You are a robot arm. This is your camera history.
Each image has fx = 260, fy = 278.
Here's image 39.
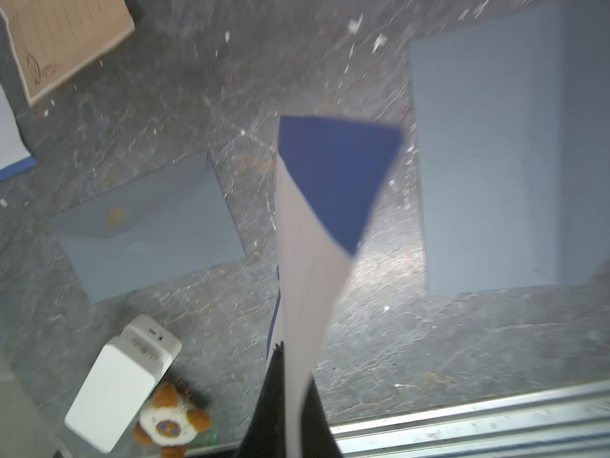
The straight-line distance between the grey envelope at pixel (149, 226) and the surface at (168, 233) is 2.3 cm.
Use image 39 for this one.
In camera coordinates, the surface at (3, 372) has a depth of 39.5 cm.
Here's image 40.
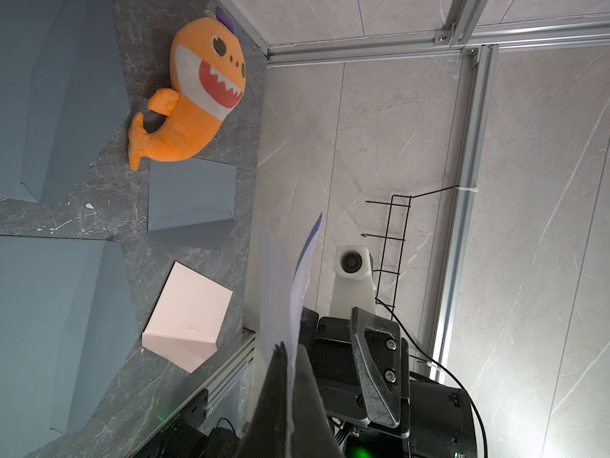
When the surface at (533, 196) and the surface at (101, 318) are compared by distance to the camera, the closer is the surface at (101, 318).
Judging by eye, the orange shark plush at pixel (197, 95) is 33.8 cm from the camera.
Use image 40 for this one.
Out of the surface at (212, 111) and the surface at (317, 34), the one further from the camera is the surface at (317, 34).
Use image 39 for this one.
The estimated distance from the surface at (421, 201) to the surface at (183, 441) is 38.1 cm.
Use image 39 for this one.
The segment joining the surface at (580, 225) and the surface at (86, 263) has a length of 50.7 cm.
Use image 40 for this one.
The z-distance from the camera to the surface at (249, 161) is 60.7 cm.
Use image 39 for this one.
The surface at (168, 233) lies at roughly 27.5 cm from the camera.
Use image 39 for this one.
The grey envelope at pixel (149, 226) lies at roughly 27.5 cm from the camera.
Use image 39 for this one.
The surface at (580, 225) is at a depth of 23.5 cm.
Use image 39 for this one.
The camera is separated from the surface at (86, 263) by 29.7 cm.
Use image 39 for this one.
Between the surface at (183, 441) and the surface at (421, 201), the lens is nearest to the surface at (421, 201).
